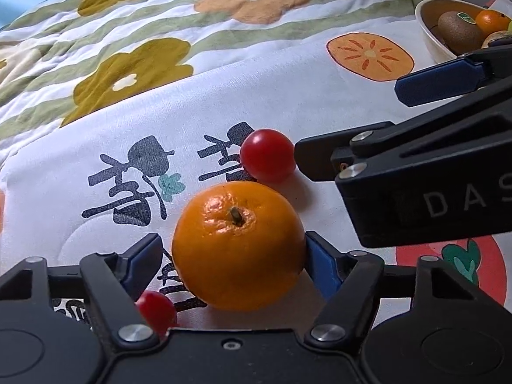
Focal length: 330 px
Prompt: Which is at less depth: the orange at 237,245 or the kiwi at 458,30?
Response: The orange

Prompt: Hey, how wide's the orange at 237,245?
Response: 5.3 cm

